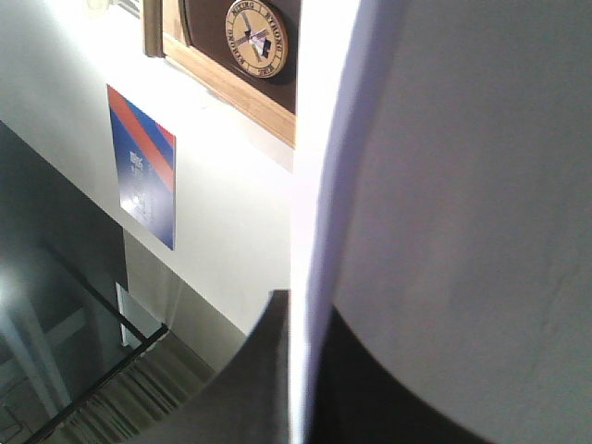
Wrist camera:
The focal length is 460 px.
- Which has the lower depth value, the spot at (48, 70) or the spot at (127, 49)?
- Going with the spot at (127, 49).
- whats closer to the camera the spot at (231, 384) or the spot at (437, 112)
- The spot at (231, 384) is closest.
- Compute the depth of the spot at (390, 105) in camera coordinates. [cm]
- It's roughly 24.4 cm from the lens.
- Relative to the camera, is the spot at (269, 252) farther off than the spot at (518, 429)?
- Yes
